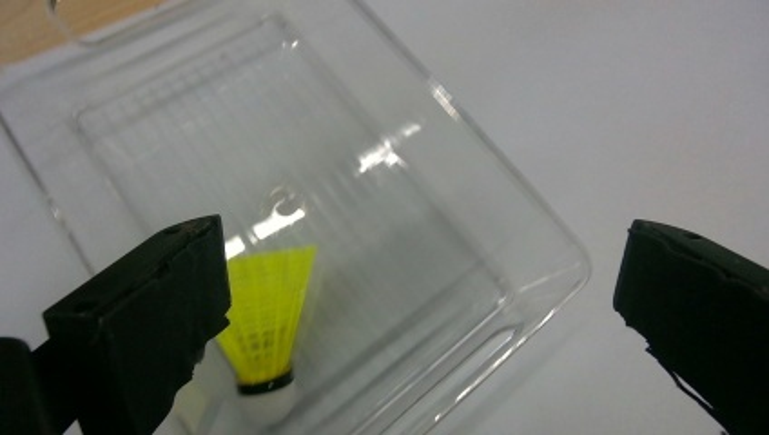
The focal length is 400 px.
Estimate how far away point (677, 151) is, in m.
0.270
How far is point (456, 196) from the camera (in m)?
0.245
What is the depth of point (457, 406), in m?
0.208
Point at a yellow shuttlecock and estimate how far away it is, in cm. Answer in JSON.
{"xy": [271, 274], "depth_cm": 20.5}
